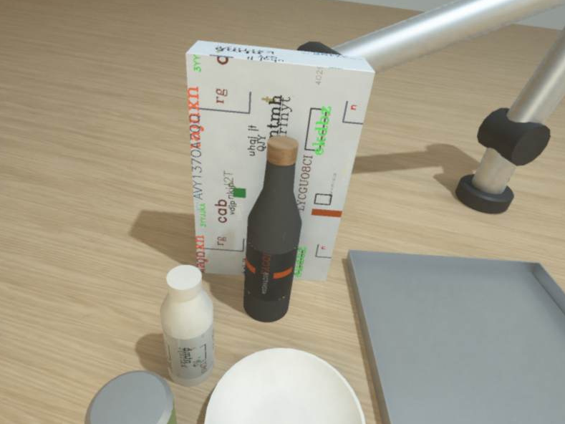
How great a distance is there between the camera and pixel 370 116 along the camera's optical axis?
1.100 metres

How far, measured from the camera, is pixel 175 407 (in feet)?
1.187

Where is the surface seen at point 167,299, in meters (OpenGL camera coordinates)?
(-0.104, -0.078, -0.327)

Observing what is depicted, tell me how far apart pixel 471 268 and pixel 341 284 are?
21.9 centimetres

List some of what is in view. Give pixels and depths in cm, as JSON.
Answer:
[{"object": "box", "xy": [238, 132], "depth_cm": 39.0}, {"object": "bottle", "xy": [273, 235], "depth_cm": 37.4}]

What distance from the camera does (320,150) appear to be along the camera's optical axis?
0.401 metres

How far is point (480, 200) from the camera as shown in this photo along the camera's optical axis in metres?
0.704

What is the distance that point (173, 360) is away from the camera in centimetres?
35.6

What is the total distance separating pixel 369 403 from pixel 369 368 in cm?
4.1

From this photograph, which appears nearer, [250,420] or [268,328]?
[250,420]

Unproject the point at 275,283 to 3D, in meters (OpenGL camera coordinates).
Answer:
(-0.008, -0.081, -0.415)

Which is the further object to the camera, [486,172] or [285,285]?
[486,172]

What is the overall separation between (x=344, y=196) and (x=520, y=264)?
0.339 m

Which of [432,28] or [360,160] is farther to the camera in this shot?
[360,160]

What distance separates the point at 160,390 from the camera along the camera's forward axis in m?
0.241

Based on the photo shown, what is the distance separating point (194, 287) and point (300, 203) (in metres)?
0.179

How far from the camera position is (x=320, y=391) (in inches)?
14.84

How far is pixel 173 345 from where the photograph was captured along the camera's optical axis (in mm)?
340
